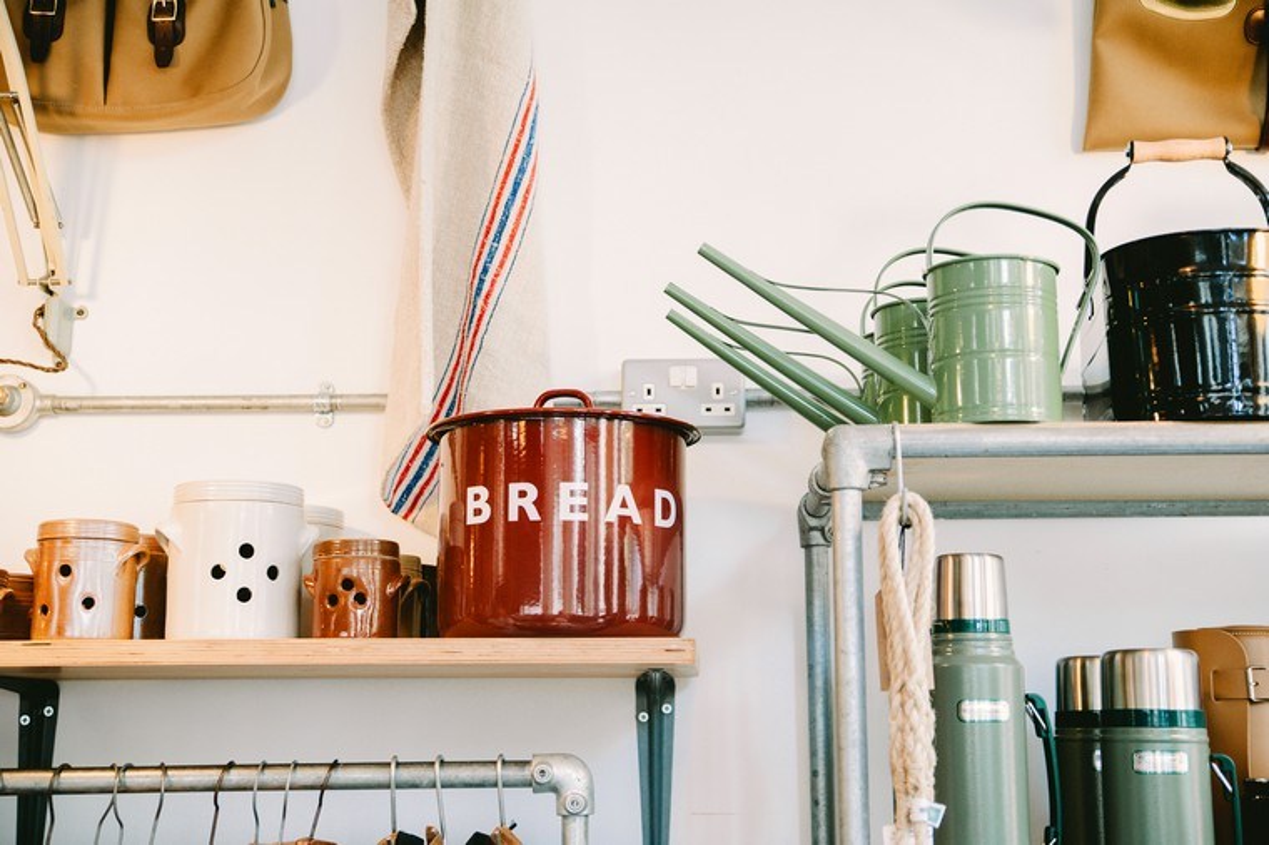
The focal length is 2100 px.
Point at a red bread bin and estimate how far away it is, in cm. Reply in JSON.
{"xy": [561, 521], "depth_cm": 227.5}
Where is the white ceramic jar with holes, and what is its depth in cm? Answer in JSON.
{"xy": [234, 560], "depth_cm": 241.0}
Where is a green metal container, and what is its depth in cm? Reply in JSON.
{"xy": [994, 339], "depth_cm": 224.3}
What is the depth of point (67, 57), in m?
2.83
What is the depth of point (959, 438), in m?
2.20
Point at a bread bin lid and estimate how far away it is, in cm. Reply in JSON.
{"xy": [561, 413], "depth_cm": 229.4}
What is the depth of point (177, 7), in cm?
279.5
